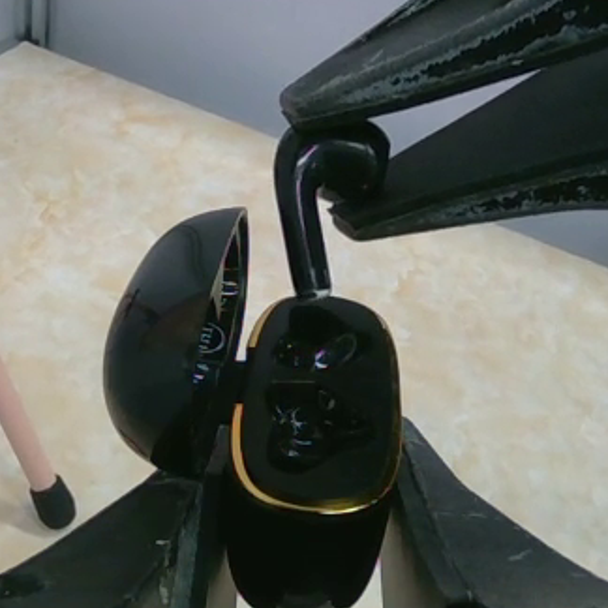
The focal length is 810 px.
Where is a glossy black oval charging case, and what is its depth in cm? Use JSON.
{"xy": [301, 402], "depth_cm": 11.3}
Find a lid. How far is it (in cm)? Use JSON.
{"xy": [173, 333], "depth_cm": 9.9}
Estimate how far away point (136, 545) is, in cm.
8.5
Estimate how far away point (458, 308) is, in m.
0.663
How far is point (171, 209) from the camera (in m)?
0.672
